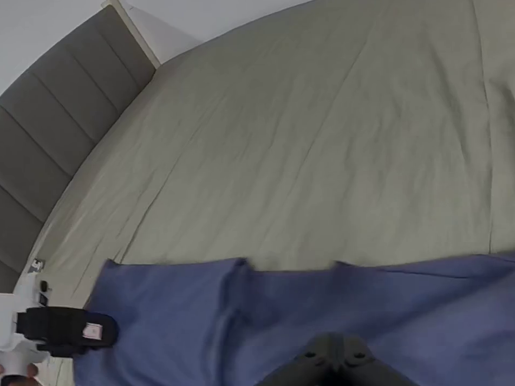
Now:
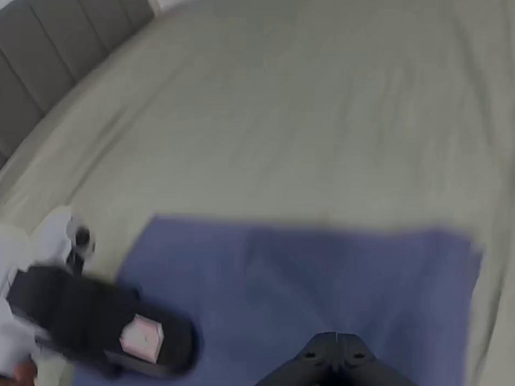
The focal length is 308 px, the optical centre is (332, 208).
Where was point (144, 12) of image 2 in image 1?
[146, 70]
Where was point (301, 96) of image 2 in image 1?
[311, 144]
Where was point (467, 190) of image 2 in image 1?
[451, 205]
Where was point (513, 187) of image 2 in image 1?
[488, 196]
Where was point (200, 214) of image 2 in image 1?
[248, 253]
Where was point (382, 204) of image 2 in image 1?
[387, 226]
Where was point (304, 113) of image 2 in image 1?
[316, 160]
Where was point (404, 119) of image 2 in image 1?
[397, 153]
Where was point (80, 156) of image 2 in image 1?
[123, 216]
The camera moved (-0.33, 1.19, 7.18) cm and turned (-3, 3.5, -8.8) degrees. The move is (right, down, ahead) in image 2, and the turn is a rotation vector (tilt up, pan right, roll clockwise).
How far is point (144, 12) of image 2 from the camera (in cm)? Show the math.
Same point in image 1: (146, 70)
Lens distortion: too large to triangulate
Depth by eye ~ 86.8 cm
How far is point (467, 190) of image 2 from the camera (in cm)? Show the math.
Same point in image 1: (451, 205)
Lens distortion: too large to triangulate
Depth by eye ~ 21.4 cm
